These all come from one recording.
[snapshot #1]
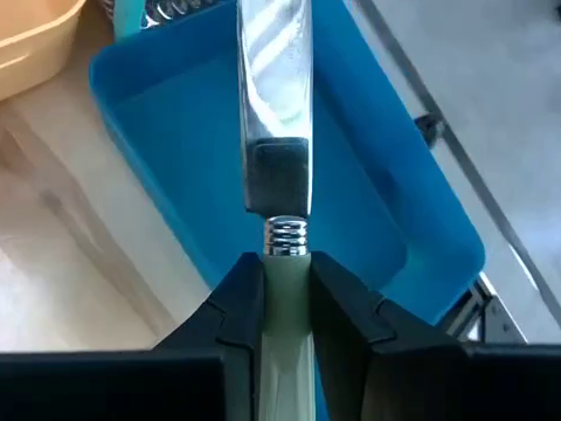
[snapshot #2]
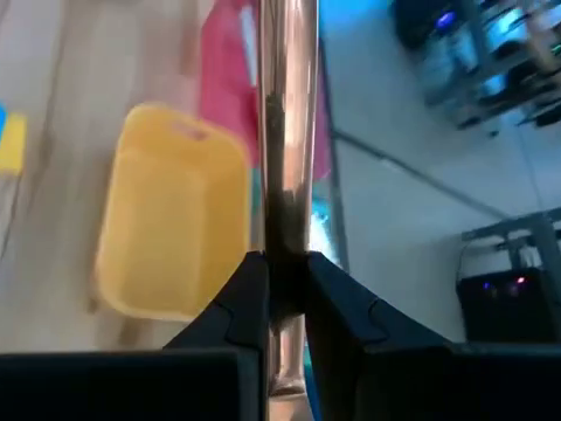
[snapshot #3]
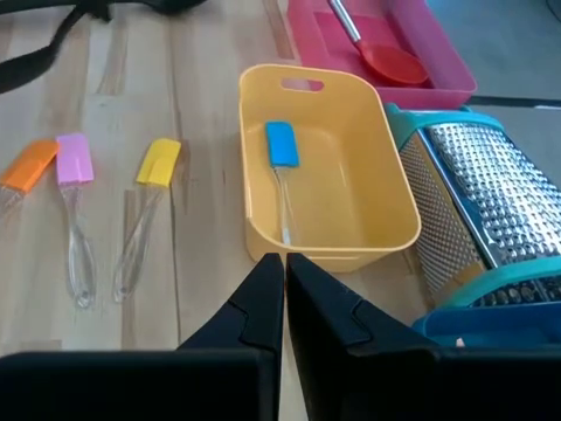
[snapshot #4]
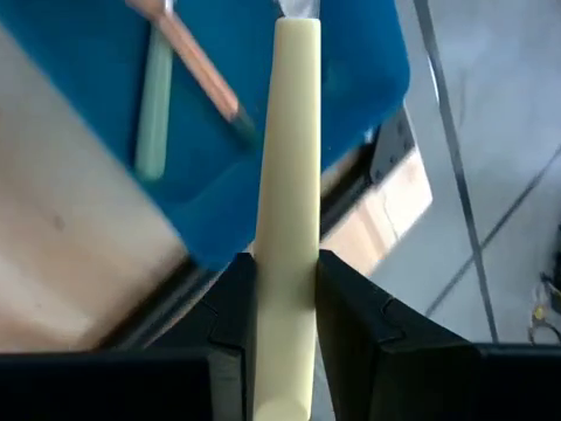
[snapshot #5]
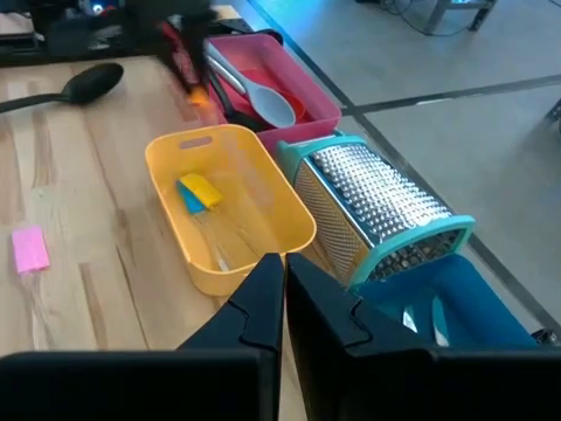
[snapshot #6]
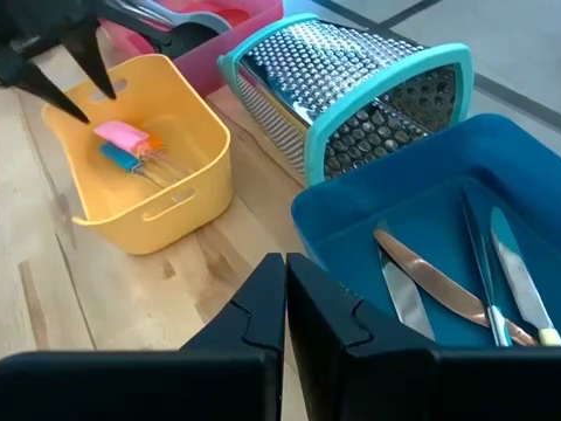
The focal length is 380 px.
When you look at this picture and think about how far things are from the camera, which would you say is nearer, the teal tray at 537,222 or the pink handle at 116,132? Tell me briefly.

The closer one is the teal tray.

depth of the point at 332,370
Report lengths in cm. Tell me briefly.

Somewhere near 6.9 centimetres.

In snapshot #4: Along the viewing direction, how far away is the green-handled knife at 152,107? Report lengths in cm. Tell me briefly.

It's 22.1 centimetres away.

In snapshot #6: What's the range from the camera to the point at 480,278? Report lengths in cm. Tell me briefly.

Roughly 29.6 centimetres from the viewpoint.

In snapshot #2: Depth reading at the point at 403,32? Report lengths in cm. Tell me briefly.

Roughly 339.5 centimetres.

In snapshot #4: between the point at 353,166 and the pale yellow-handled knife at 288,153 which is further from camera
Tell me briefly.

I think the point at 353,166.

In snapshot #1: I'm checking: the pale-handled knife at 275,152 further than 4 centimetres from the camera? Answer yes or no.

yes

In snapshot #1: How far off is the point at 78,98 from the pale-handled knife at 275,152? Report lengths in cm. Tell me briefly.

Around 21.4 centimetres, point to point.

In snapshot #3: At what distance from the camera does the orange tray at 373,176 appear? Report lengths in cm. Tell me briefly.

Close to 39.3 centimetres.

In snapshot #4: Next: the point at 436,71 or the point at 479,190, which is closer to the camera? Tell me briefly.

Closer: the point at 436,71

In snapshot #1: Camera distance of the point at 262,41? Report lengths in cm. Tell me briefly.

It's about 9.6 centimetres away.

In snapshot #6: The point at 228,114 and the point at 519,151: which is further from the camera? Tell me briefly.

The farther one is the point at 228,114.

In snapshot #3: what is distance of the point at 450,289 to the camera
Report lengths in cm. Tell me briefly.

It's about 32.0 centimetres away.

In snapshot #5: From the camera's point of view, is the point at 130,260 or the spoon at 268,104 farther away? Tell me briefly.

The spoon at 268,104.

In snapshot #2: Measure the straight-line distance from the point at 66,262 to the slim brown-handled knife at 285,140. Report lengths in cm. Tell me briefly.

Roughly 32.5 centimetres.

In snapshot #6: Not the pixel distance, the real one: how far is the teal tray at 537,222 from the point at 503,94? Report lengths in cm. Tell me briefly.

Estimated: 160.7 centimetres.

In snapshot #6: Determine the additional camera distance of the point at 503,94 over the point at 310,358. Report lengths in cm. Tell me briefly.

Depth difference is 157.1 centimetres.

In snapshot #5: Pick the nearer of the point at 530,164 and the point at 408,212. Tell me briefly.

The closer one is the point at 408,212.

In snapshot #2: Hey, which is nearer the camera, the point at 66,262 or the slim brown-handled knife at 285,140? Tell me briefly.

The slim brown-handled knife at 285,140 is closer to the camera.

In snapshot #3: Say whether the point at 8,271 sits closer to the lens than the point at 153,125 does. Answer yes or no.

yes

